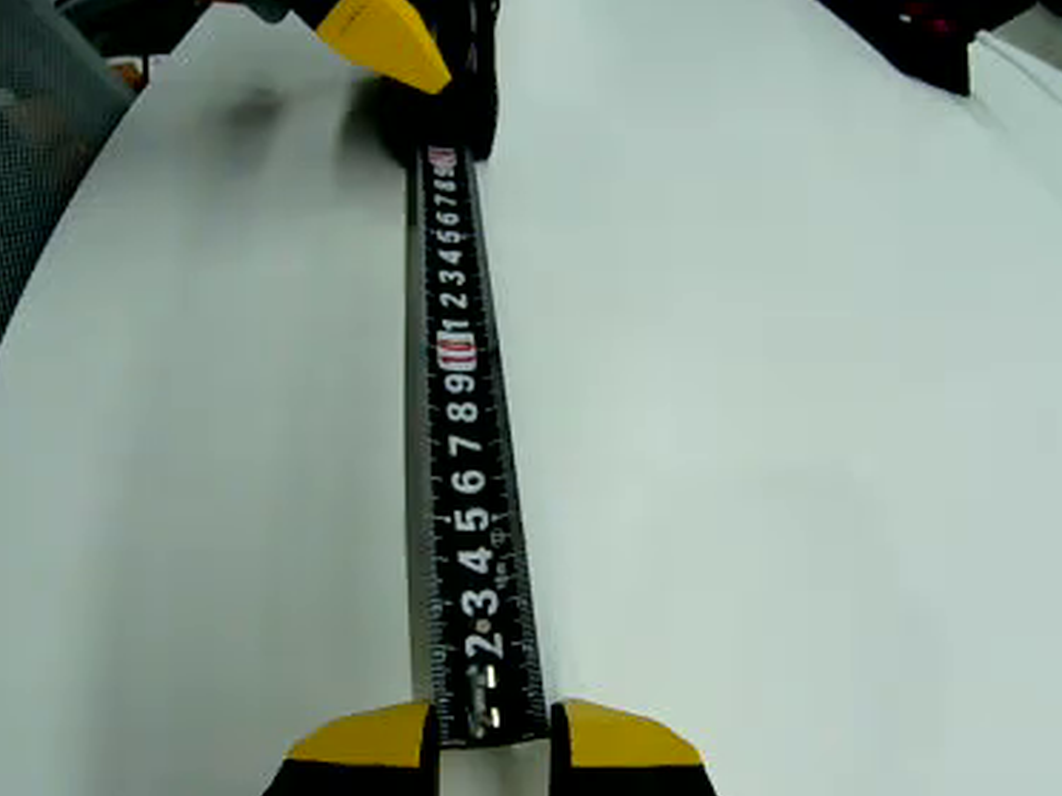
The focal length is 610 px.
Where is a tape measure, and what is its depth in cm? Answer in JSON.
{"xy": [472, 626], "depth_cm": 12.0}
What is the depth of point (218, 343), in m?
0.180
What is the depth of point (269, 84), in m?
0.266
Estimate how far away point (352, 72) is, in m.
0.268
